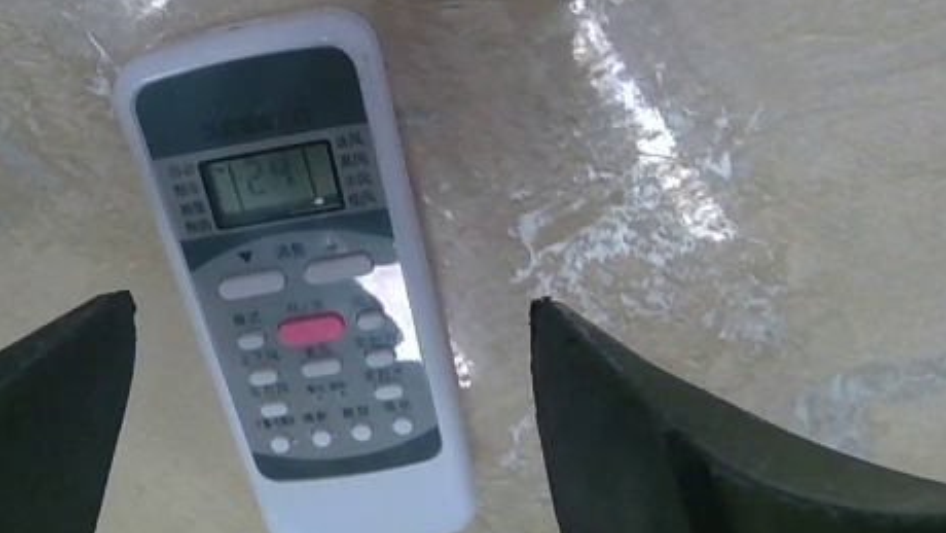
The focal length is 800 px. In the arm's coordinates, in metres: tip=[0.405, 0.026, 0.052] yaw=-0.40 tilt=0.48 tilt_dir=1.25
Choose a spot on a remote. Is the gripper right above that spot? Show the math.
Remote: pixel (262, 124)
Going straight down, the gripper lands at: (336, 265)
Offset right in the picture ≈ -0.015 m
Offset up in the picture ≈ 0.031 m
Picture right, in the arm's axes = (cos(yaw), sin(yaw)) = (cos(-0.40), sin(-0.40)) = (0.921, -0.389)
Picture up, in the arm's axes = (-sin(yaw), cos(yaw)) = (0.389, 0.921)
Move = offset right × picture right + offset up × picture up = -0.015 × (0.921, -0.389) + 0.031 × (0.389, 0.921) = (-0.002, 0.034) m
New position = tip + move = (0.405, 0.026) + (-0.002, 0.034) = (0.403, 0.060) m
Distance to move = √((-0.002)² + 0.034²) = 0.034 m
Lined up (within 0.02 m)? 0.034 ≥ 0.02, so no
